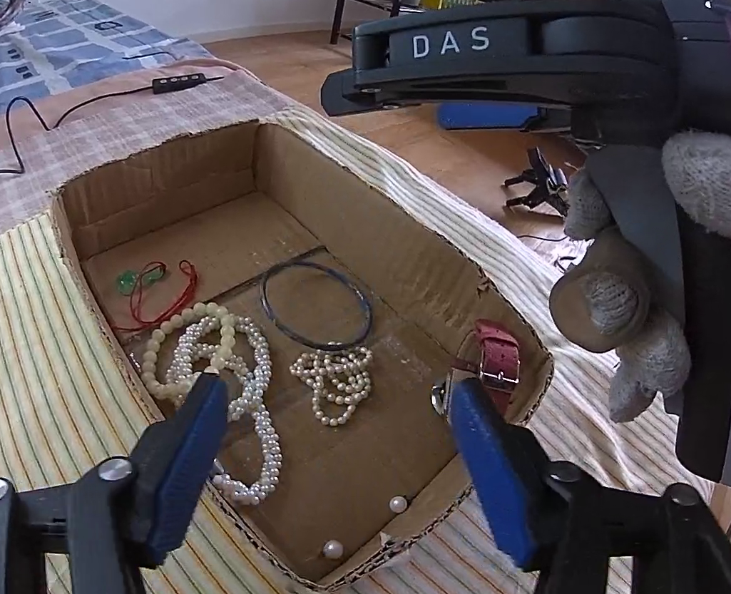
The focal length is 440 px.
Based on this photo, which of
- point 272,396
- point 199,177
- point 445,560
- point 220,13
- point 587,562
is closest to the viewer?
point 587,562

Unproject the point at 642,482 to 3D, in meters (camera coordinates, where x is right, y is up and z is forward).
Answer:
(0.185, -0.125, 0.231)

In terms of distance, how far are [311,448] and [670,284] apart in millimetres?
171

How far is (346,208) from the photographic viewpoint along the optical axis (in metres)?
0.282

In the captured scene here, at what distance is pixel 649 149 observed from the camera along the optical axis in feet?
0.324

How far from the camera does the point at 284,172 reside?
1.004 feet

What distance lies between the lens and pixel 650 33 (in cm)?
6.6

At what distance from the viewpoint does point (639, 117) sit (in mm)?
86

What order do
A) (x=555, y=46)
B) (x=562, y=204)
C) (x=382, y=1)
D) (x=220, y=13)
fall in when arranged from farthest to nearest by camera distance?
(x=382, y=1) > (x=220, y=13) > (x=562, y=204) > (x=555, y=46)

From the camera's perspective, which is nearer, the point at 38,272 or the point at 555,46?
the point at 555,46

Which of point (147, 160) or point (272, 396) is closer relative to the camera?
point (272, 396)

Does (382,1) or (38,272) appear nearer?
(38,272)

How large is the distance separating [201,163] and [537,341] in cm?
24.2

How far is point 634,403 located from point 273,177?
278mm

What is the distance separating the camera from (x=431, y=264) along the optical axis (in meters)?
0.256

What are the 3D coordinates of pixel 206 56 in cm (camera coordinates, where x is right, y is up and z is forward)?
(-25.3, 38.7, 59.9)

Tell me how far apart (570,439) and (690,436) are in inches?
5.82

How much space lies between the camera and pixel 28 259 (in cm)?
24.1

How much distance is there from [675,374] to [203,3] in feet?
6.203

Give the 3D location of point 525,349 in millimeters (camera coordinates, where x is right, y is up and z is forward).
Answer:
(82, -27, 214)

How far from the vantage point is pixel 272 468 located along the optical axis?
18.8cm

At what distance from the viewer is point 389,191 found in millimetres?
373

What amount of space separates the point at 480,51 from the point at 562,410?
0.234 m
